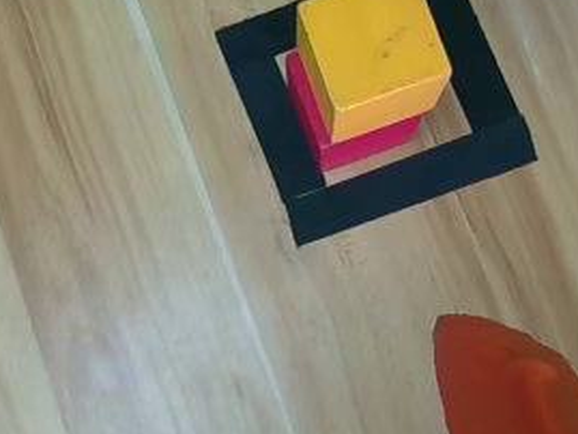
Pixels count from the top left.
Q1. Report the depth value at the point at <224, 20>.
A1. 37.6 cm.

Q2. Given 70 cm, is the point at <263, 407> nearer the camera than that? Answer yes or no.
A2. Yes.

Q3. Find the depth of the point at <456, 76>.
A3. 36.8 cm.

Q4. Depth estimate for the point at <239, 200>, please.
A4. 36.1 cm.

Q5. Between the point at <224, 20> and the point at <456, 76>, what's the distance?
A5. 10.1 cm.

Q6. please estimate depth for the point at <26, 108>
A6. 37.2 cm.

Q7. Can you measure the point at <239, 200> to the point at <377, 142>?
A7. 6.3 cm.

